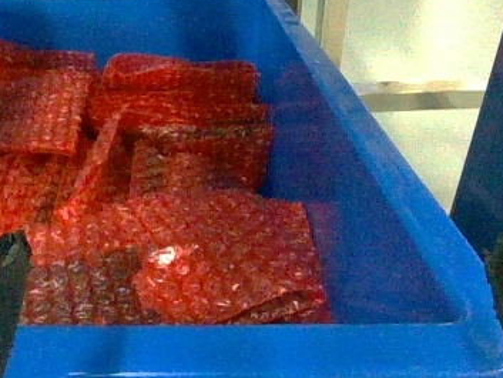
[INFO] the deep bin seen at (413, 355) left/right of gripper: Right.
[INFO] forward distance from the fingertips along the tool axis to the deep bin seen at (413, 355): 14 mm.
